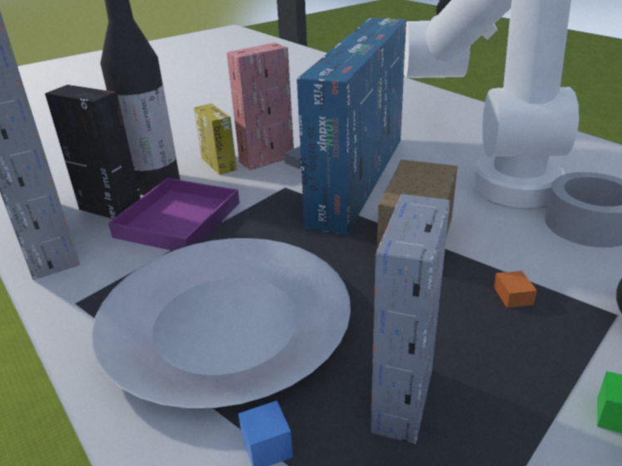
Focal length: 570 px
Input: Camera distance of the block at [514, 289]?
A: 121.7 cm B: 58.4 cm
Output: B
Input: depth of the box at [350, 122]
A: 44.5 cm B: 64.9 cm
Output: B
Input: In this image, which is closer: the tray at [175, 214] or pixel [4, 42]?
A: the tray at [175, 214] B: pixel [4, 42]
Output: B
Input: Find which of pixel [412, 55] and pixel [517, 142] lies farther from the camera.
A: pixel [517, 142] B: pixel [412, 55]
Output: B
